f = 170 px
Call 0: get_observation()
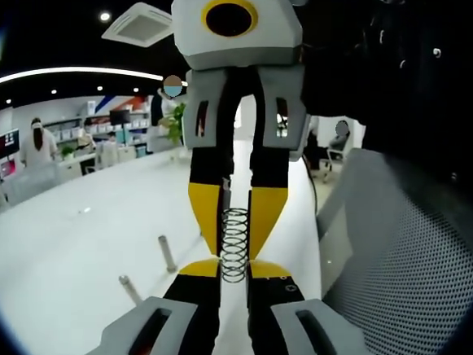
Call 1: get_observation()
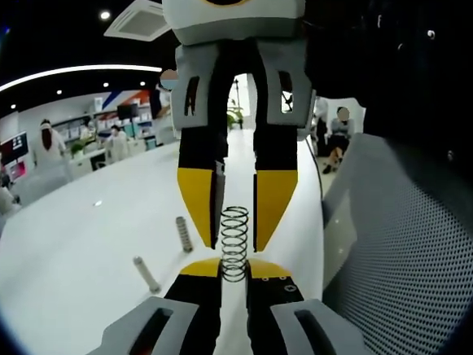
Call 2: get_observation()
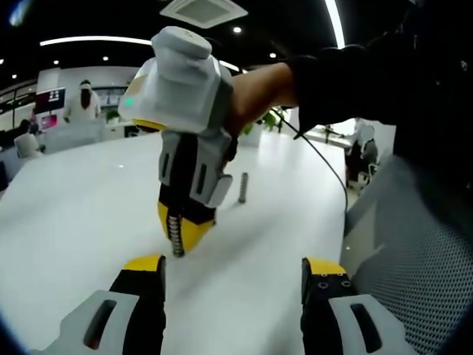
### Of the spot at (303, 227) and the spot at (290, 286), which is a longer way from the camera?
the spot at (303, 227)

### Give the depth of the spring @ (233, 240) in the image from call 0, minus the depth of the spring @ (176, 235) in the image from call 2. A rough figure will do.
-7cm

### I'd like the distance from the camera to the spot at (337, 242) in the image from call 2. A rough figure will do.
23cm

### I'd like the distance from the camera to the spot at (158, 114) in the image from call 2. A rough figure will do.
9cm

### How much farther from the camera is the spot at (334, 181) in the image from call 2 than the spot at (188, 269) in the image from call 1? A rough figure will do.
44cm

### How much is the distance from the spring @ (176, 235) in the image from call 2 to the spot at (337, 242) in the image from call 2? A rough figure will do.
24cm

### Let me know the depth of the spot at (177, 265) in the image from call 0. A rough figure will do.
22cm

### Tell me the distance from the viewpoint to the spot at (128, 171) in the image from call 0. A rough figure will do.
79cm

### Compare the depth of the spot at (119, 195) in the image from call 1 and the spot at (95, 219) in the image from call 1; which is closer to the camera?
the spot at (95, 219) in the image from call 1

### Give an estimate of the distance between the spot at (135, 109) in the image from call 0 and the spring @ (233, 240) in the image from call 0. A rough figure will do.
570cm

